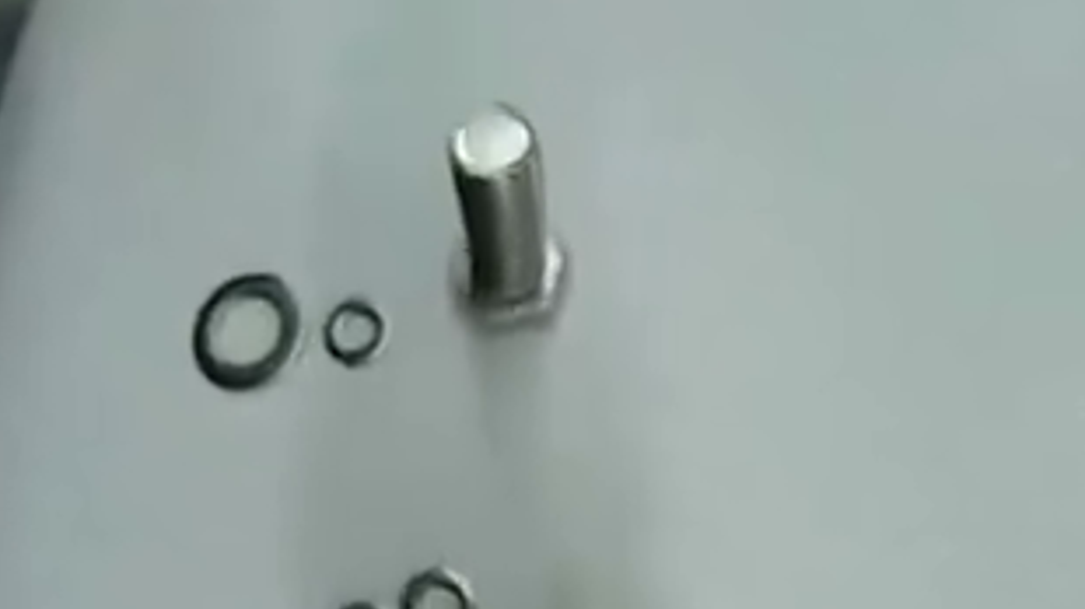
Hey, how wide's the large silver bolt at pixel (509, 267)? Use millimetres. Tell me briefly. Somewhere near 19 millimetres.
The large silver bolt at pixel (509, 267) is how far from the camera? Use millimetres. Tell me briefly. The camera is 181 millimetres from the large silver bolt at pixel (509, 267).
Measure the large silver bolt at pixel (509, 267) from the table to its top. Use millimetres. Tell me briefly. I'd say 67 millimetres.
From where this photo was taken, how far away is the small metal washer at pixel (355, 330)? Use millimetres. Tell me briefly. Its depth is about 205 millimetres.
